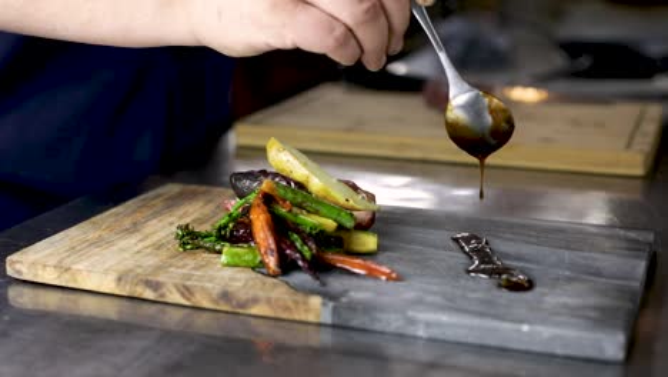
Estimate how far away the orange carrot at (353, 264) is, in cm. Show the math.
Endpoints: (317, 254), (399, 277)
True size ≈ 5.6 cm
Size in the image = √((399 - 317)² + (277 - 254)²) = 85 px
Focal length ≈ 1480 px
Distance = focal length · true size / size in the image = 1480 · 5.6 / 85 = 97.5 cm
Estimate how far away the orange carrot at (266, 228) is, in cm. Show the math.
Endpoints: (259, 191), (274, 276)
True size ≈ 5.7 cm
Size in the image = √((274 - 259)² + (276 - 191)²) = 86 px
Distance = focal length · true size / size in the image = 1480 · 5.7 / 86 = 98.1 cm
